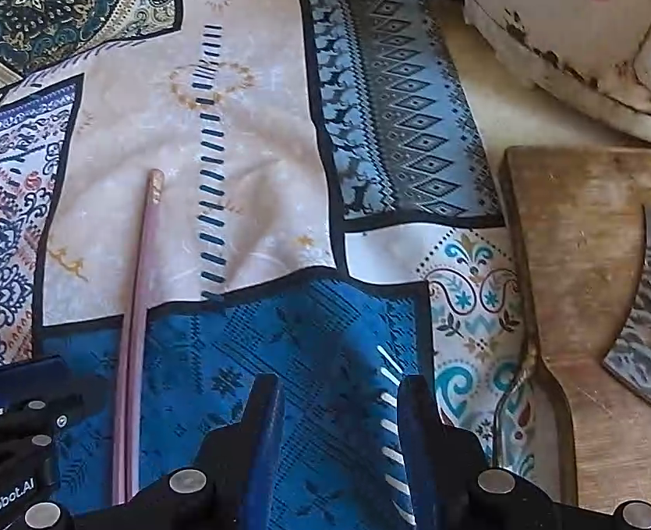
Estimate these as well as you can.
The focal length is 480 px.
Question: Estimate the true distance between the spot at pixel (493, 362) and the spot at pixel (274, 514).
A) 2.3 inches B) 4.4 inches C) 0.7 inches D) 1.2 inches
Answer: B

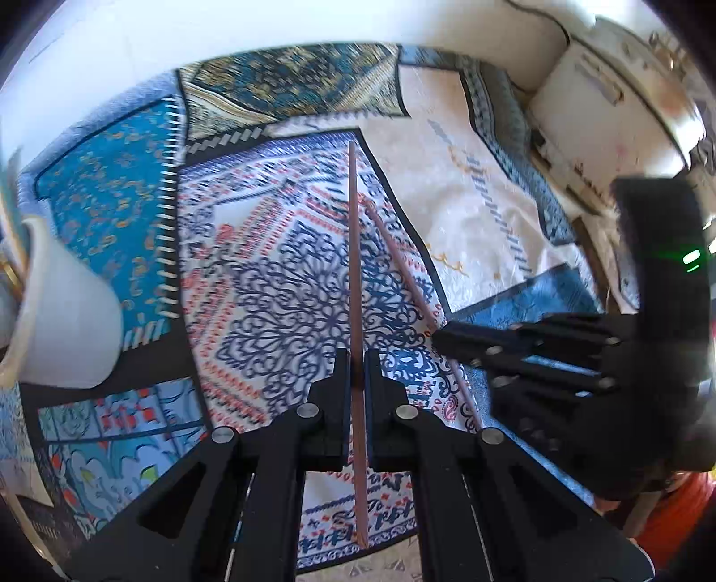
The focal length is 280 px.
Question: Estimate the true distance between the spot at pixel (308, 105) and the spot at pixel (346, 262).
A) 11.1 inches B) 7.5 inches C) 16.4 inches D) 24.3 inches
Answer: B

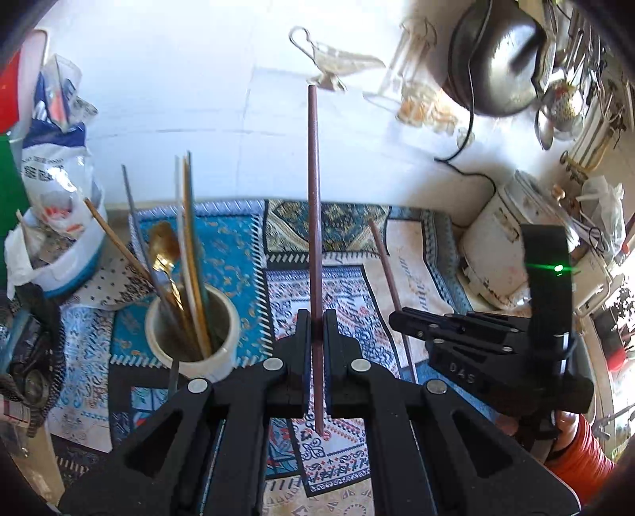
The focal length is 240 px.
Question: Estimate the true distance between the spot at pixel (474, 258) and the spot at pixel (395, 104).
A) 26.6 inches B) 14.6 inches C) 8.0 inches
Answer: B

